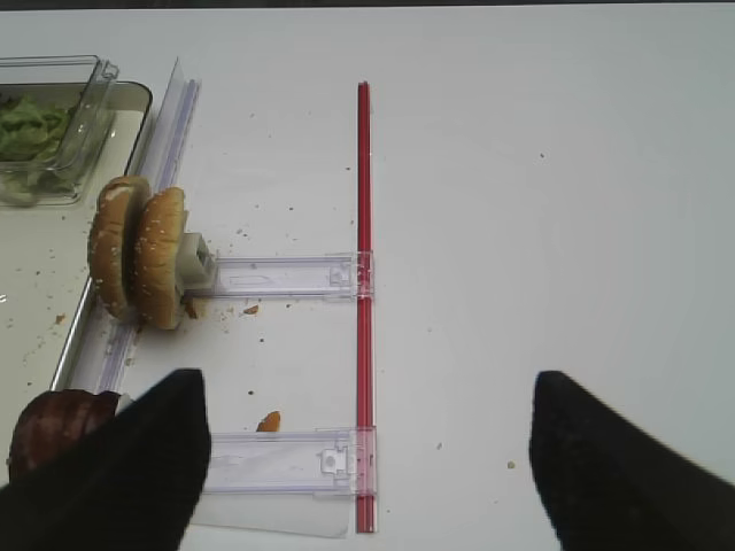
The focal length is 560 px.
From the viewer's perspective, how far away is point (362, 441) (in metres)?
0.34

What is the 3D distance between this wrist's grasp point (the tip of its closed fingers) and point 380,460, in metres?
0.23

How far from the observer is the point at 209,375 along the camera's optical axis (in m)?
0.36

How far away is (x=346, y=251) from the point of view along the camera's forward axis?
0.42 metres

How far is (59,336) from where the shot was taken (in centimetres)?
38.0

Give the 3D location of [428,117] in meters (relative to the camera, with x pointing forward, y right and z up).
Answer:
(0.516, 0.054, 0.129)

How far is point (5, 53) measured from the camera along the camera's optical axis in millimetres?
575

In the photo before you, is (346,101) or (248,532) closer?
(248,532)

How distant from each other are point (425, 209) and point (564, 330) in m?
0.14

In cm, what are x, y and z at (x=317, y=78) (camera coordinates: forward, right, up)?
(55.1, -5.2, 17.6)

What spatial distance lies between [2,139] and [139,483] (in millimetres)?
459

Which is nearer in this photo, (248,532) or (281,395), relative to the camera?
(248,532)

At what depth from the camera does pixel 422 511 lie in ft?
1.03

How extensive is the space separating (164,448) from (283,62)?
525mm

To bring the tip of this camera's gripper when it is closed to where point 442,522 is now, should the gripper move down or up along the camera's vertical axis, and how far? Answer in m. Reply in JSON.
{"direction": "down", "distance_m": 0.113}

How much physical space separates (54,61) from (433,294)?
15.12 inches

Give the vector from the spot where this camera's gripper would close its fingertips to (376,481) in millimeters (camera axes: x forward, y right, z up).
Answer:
(205, 3, -96)

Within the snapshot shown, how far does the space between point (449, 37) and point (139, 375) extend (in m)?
0.45

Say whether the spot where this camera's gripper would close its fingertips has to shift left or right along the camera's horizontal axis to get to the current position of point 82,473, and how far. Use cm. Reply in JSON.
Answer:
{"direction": "left", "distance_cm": 4.0}

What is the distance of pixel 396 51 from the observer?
0.58 meters

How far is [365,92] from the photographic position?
538 mm

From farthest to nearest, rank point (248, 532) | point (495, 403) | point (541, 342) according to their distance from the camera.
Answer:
point (541, 342) → point (495, 403) → point (248, 532)

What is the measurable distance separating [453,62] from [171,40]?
29.2 cm

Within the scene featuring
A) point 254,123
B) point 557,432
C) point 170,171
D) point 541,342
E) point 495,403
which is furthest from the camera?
point 254,123

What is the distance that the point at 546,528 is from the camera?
30.9 cm

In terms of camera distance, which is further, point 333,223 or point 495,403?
point 333,223

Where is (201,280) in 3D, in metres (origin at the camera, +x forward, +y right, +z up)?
(0.389, -0.117, -0.016)
